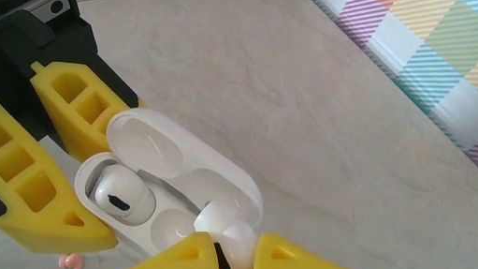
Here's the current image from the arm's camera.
Would a depth camera at this viewpoint give the pink earbud at (x=73, y=260) a lesser depth reading than the white earbud at (x=121, y=192)?
no
Swinging the camera left or right would put the white earbud at (x=121, y=192) closer to the centre of view. Which is it?
left
If the gripper is at the image centre, which way, left or right, must it move in the image to get away from the white earbud at (x=121, y=192)?
right
